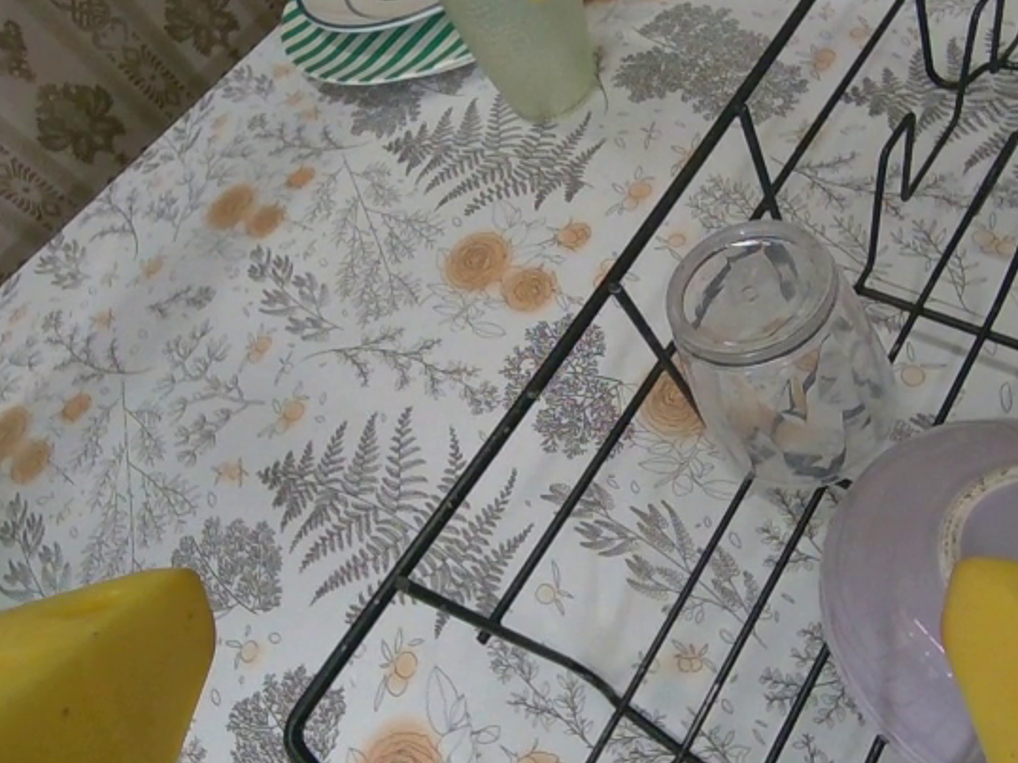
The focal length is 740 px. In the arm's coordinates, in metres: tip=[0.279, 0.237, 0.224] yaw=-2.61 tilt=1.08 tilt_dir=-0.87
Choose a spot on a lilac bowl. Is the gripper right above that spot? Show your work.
Lilac bowl: at (888, 584)
Where the gripper would land: (752, 746)
Offset right in the image ≈ 0.050 m
Offset up in the image ≈ 0.031 m
Image right, in the arm's axes = (cos(yaw), sin(yaw)) = (cos(-2.61), sin(-2.61)) = (-0.862, -0.507)
Image up, in the arm's axes = (-sin(yaw), cos(yaw)) = (0.507, -0.862)
Move = offset right × image right + offset up × image up = 0.050 × (-0.862, -0.507) + 0.031 × (0.507, -0.862) = (-0.027, -0.052) m
New position = tip + move = (0.279, 0.237) + (-0.027, -0.052) = (0.252, 0.185) m
Length of the move = √((-0.027)² + (-0.052)²) = 0.059 m
Lined up (within 0.02 m)? 0.059 ≥ 0.02, so no
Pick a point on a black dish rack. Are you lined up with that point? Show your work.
Black dish rack: at (503, 433)
Where the gripper would land: (752, 746)
Offset right in the image ≈ -0.050 m
Offset up in the image ≈ 0.075 m
Image right, in the arm's axes = (cos(yaw), sin(yaw)) = (cos(-2.61), sin(-2.61)) = (-0.862, -0.507)
Image up, in the arm's axes = (-sin(yaw), cos(yaw)) = (0.507, -0.862)
Move = offset right × image right + offset up × image up = -0.050 × (-0.862, -0.507) + 0.075 × (0.507, -0.862) = (0.081, -0.039) m
New position = tip + move = (0.279, 0.237) + (0.081, -0.039) = (0.360, 0.198) m
Length of the move = √(0.081² + (-0.039)²) = 0.090 m
Lined up (within 0.02 m)? 0.090 ≥ 0.02, so no
